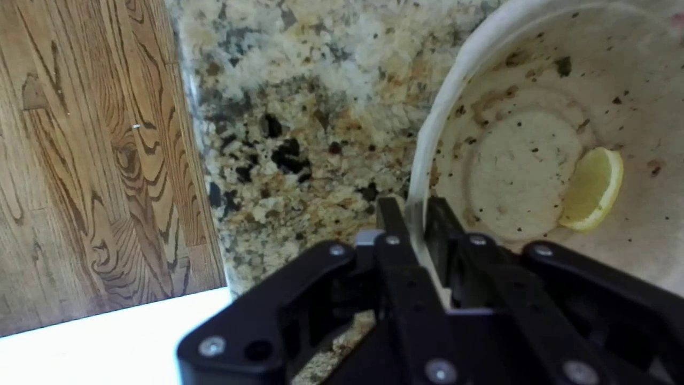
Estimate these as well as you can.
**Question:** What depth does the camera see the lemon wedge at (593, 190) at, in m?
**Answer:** 0.242 meters

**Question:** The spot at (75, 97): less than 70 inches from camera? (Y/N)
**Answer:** Y

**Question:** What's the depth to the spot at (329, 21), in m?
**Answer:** 0.204 meters

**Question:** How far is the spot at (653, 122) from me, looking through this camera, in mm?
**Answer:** 235 millimeters

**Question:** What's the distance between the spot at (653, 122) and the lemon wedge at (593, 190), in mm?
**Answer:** 52 millimeters

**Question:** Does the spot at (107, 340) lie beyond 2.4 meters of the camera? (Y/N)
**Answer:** N

